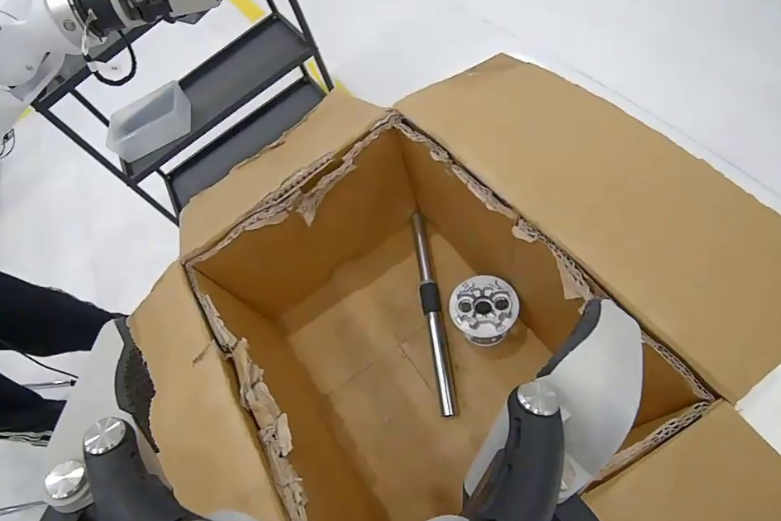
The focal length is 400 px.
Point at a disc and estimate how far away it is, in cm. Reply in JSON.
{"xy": [483, 308], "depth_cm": 36.4}
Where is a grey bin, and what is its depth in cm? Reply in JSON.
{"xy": [150, 118], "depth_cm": 133.3}
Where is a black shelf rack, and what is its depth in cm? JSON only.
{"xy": [243, 55], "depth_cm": 137.9}
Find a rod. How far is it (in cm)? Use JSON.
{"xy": [436, 322], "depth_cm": 40.5}
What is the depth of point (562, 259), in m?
0.247
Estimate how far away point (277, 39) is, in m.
1.357
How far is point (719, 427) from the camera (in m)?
0.182
